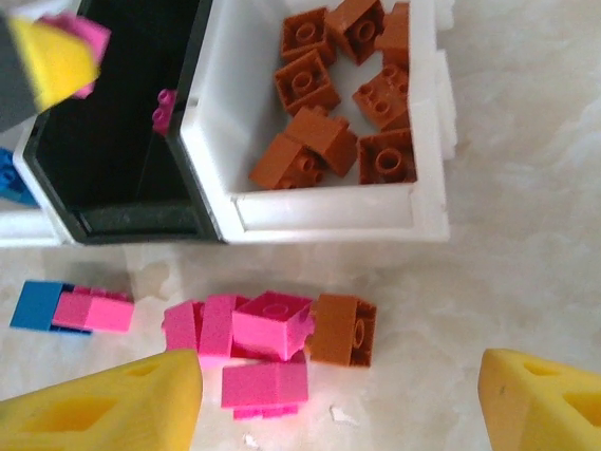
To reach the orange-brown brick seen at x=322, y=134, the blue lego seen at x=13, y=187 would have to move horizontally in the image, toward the right.
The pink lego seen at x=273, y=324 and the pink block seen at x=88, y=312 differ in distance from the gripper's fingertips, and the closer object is the pink lego.
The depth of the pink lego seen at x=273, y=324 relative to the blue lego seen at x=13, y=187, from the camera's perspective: closer.
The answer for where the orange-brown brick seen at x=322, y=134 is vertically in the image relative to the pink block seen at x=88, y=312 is up.
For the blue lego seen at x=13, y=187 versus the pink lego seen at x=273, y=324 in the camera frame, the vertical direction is up.
